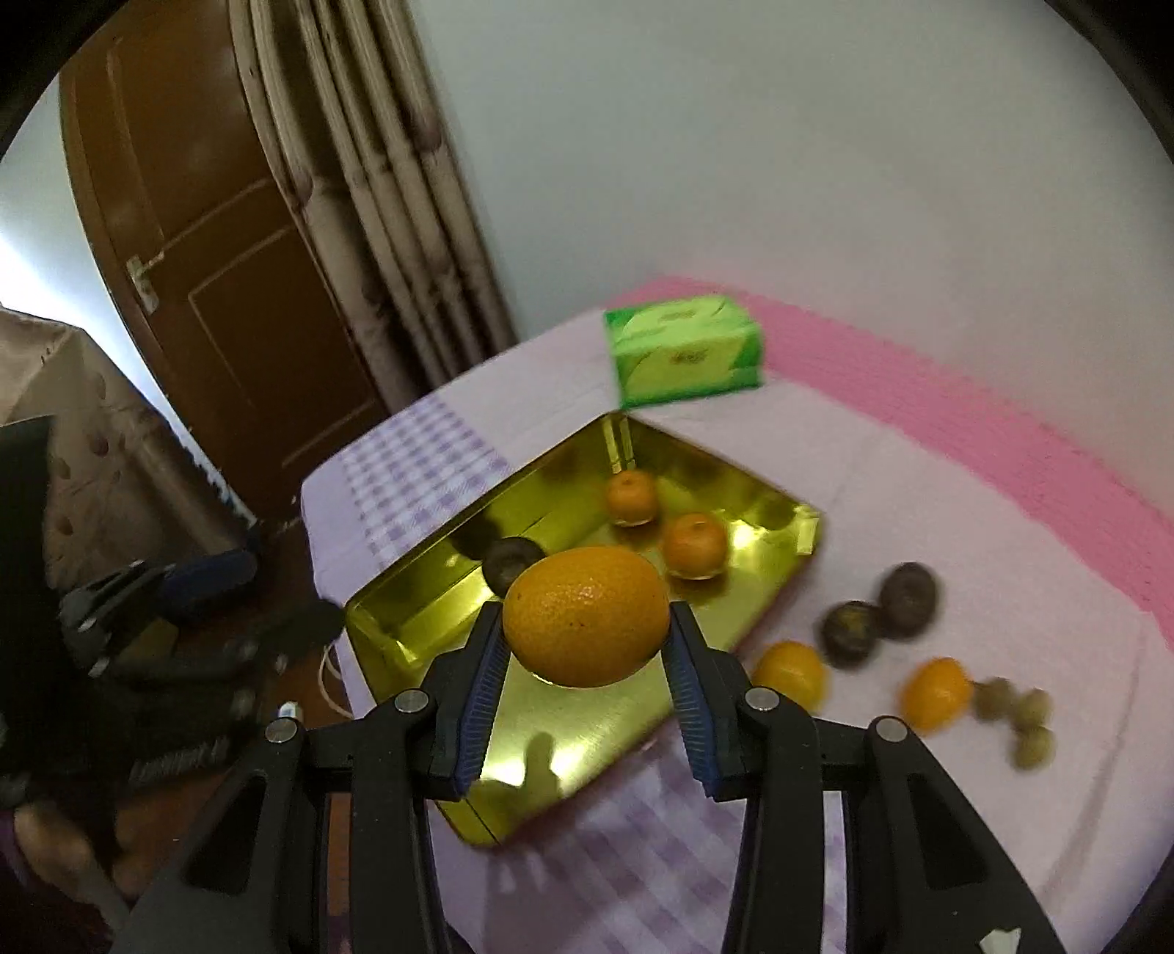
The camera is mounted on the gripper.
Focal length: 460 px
How far back from the lens is the orange fruit at <585, 617>? Answer in a sentence.
Answer: The depth is 9.8 centimetres.
The orange fruit at <585, 617> less wide than 7.5 centimetres?
Answer: Yes.
Estimate the distance from the camera to the lilac checked cloth at <646, 856>. Tell me briefly.
Answer: About 15.9 centimetres.
